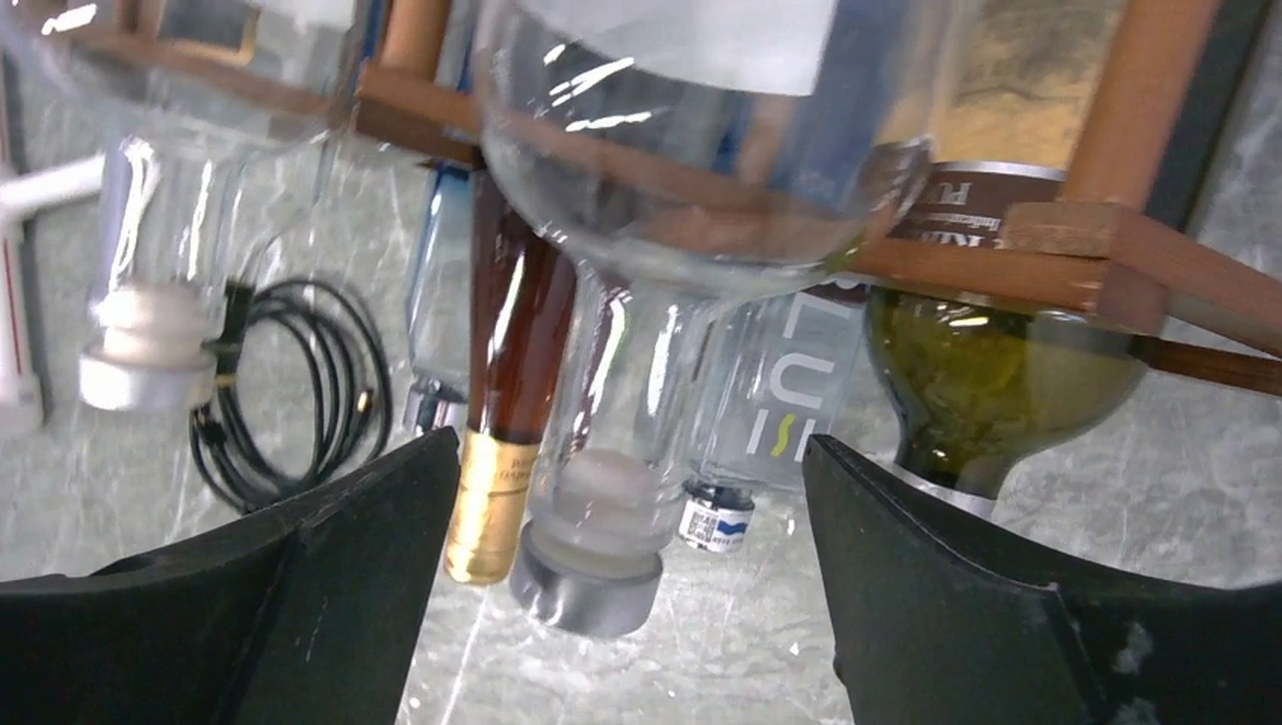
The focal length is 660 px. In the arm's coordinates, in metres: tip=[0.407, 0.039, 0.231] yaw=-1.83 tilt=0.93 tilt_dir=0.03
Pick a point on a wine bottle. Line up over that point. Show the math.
Wine bottle: pixel (522, 272)
Where the gripper would land: (627, 441)
Gap right in the image ≈ -0.068 m
Gap up in the image ≈ 0.050 m
Image right, in the arm's axes = (cos(yaw), sin(yaw)) = (cos(-1.83), sin(-1.83)) = (-0.256, -0.967)
Image up, in the arm's axes = (-sin(yaw), cos(yaw)) = (0.967, -0.256)
Move = gap right × image right + gap up × image up = -0.068 × (-0.256, -0.967) + 0.050 × (0.967, -0.256) = (0.066, 0.053) m
New position = tip + move = (0.407, 0.039) + (0.066, 0.053) = (0.473, 0.092) m
Distance to move = √(0.066² + 0.053²) = 0.085 m
Lined up before the move (within 0.02 m)? 0.085 ≥ 0.02, so no
